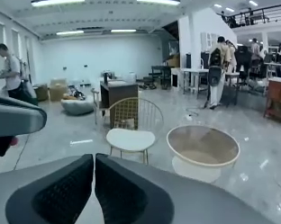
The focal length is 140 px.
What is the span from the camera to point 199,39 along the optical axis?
447.2cm

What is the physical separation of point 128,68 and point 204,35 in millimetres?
3493

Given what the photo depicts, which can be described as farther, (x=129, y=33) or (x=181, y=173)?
(x=129, y=33)

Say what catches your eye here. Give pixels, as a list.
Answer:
- gold wire chair (131, 127)
- round glass table (201, 151)

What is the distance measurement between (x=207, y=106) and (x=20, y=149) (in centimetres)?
393.9

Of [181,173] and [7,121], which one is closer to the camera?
[7,121]

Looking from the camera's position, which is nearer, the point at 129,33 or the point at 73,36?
the point at 73,36

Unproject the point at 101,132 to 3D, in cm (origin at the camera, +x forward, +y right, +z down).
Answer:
(217.0, -62.0, 35.3)

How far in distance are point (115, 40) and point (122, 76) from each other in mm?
1547

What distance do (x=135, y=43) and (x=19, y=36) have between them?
452.8 centimetres

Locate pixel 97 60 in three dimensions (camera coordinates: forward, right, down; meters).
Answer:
(4.873, -1.613, -2.014)

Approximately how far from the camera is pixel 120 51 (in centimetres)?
510.5

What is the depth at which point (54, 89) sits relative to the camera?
3.631 metres

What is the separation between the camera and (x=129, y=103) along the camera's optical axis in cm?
211.3

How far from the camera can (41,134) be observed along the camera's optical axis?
1.852 meters

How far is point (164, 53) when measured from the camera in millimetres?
5884

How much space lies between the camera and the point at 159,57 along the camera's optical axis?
581.1 centimetres

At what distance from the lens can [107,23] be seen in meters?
4.380
